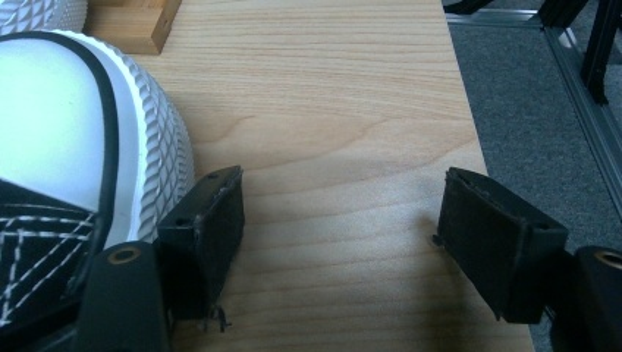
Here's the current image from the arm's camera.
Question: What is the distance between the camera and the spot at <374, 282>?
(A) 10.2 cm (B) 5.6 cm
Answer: (A)

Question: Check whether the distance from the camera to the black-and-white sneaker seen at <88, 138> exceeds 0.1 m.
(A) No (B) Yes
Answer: (A)

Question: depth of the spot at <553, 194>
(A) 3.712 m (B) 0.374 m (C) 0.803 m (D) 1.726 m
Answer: (C)

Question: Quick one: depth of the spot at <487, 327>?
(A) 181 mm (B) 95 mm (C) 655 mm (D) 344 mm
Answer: (B)

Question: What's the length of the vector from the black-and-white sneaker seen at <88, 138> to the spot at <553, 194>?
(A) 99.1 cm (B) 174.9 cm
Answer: (A)

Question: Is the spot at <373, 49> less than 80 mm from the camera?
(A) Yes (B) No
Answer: (B)

